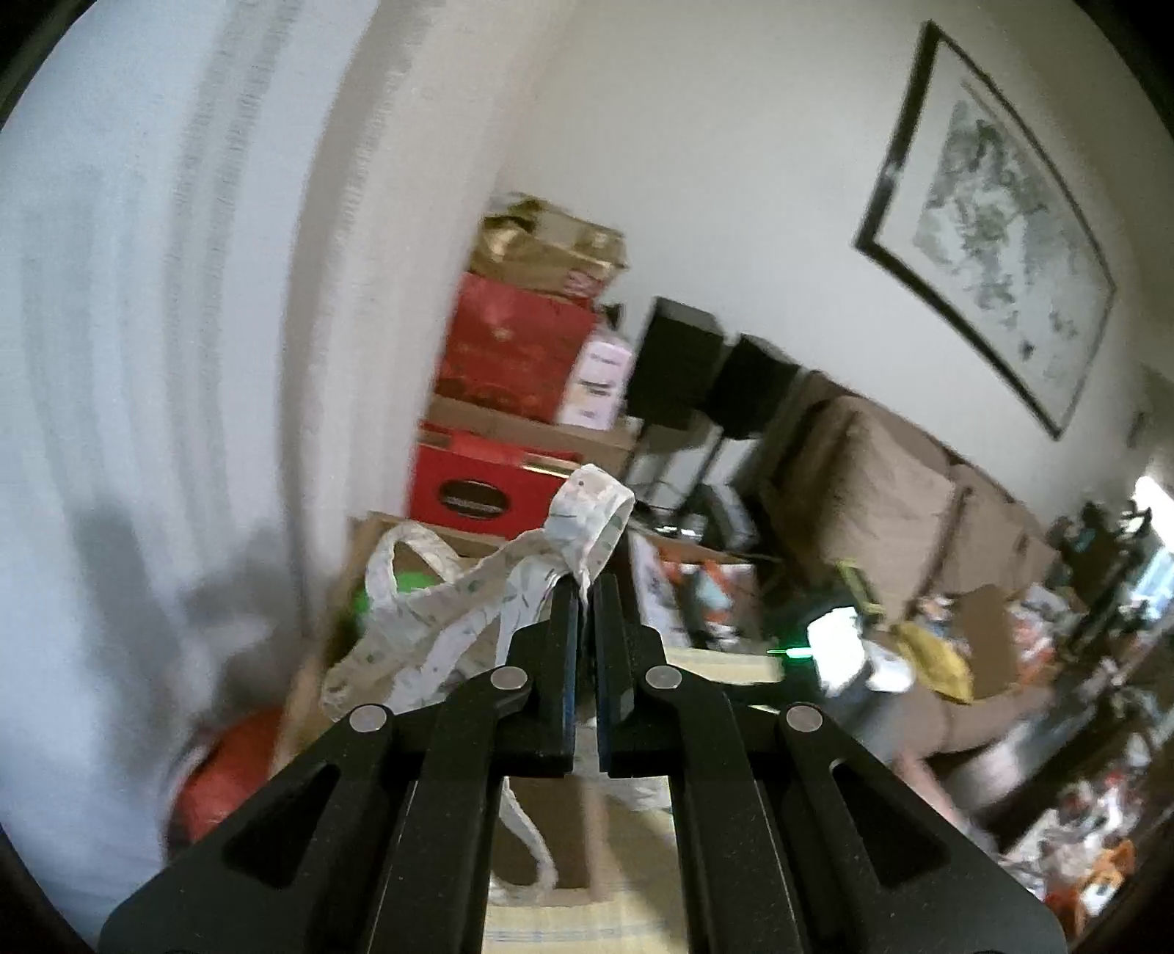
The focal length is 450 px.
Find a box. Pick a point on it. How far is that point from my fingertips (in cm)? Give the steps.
Where the fingertips would meet: at (583, 589), depth ≈ 13.1 cm
Box: at (596, 382), depth ≈ 76.8 cm
Ahead = object depth - fingertip depth = 76.8 - 13.1 = 63.7 cm
Right of the fingertips ≈ 2.2 cm
Down from the fingertips ≈ -18.8 cm
Total distance = √(ahead² + right² + down²) = √(63.7² + 2.2² + (-18.8)²) = 66.5 cm
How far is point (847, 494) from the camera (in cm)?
100.0
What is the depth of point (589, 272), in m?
0.651
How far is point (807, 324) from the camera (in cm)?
106.9
